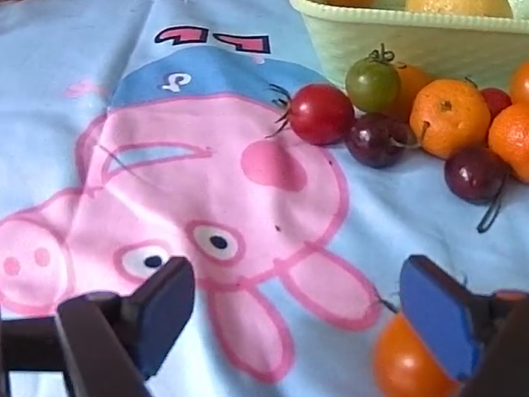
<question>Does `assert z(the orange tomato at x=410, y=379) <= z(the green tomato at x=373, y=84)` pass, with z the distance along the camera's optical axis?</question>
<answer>Yes</answer>
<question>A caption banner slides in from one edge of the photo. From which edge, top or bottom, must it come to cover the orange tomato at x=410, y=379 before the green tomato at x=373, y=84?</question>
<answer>Bottom</answer>
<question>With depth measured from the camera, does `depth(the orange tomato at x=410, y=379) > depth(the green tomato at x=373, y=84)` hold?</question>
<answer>No</answer>
